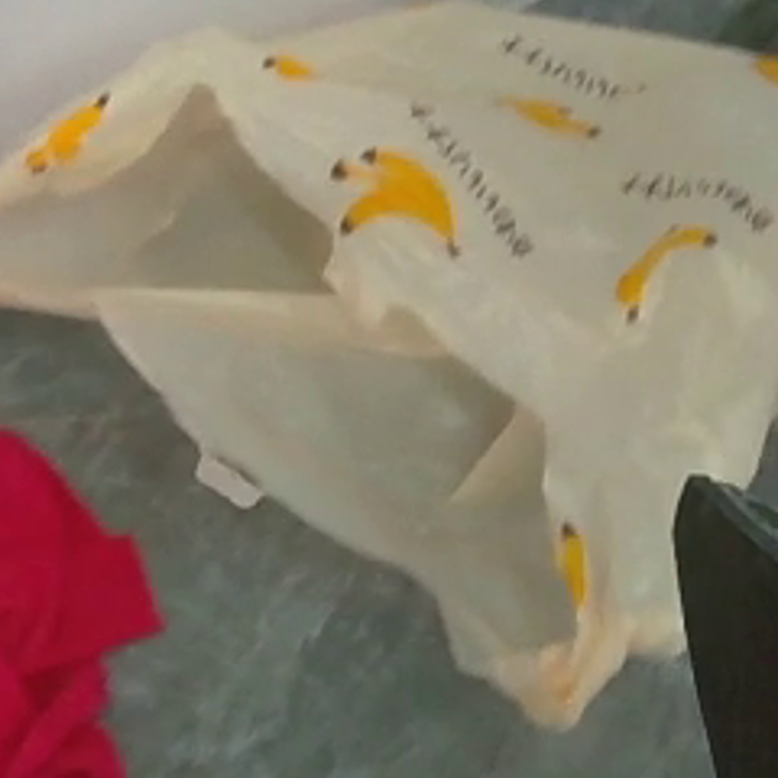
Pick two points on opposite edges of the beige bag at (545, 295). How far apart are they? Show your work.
Actual size ≈ 30.6 cm
Edge pixels: (168, 42), (763, 441)
Size in the image = √((763 − 168)² + (441 − 42)²) = 716 px
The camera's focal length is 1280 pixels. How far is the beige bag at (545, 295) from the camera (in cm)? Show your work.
Depth = focal length × actual size ÷ size in the image = 1280 × 30.6 ÷ 716 = 54.7 cm
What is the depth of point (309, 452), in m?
0.580
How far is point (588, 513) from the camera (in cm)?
48.2
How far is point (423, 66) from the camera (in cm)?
64.7
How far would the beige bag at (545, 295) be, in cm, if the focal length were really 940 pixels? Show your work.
Depth = focal length × actual size ÷ size in the image = 940 × 30.6 ÷ 716 = 40.2 cm
